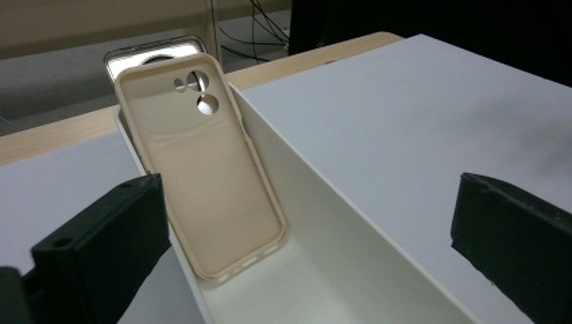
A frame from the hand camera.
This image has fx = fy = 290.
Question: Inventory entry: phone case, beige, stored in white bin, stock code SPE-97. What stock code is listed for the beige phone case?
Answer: SPE-97

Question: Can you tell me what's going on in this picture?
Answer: A beige phone case leans inside a white open container on a table, with another clear-edged case behind it and dark gripper fingers at either side.

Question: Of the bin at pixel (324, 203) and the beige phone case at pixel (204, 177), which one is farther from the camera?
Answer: the beige phone case

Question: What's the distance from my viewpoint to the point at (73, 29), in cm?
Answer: 127.9 cm

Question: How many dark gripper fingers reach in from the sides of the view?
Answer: There are two dark gripper fingers.

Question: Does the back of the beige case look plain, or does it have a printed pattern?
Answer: Plain, with no printed pattern

